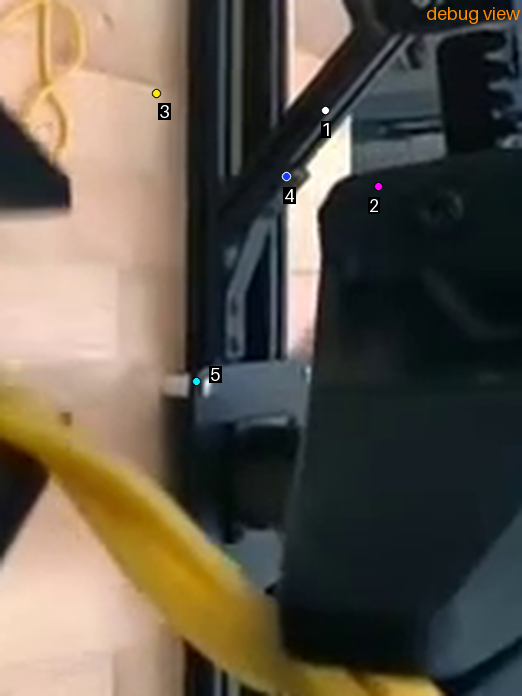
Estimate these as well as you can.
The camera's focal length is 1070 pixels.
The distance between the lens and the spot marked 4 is 55.8 cm.
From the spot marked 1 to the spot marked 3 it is 8.9 cm.
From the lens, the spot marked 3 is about 55.0 cm away.
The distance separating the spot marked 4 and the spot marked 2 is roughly 43.4 cm.
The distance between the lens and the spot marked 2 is 13.0 cm.
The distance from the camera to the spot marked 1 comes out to 53.7 cm.
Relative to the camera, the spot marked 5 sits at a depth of 56.4 cm.
